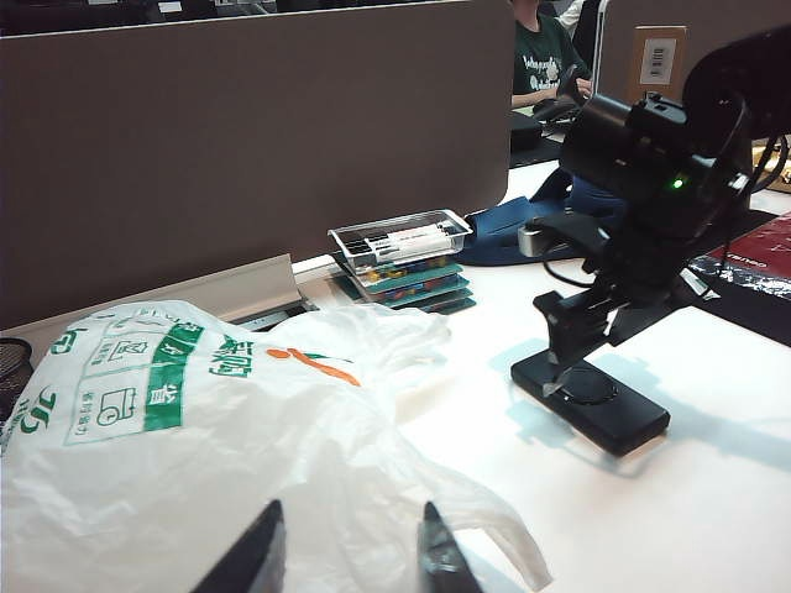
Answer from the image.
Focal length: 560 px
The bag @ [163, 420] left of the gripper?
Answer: yes
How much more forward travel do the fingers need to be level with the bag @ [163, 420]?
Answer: 7.4 in
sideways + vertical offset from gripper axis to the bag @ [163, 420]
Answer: left by 5.3 in / down by 5.7 in
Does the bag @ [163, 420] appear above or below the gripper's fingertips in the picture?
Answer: above
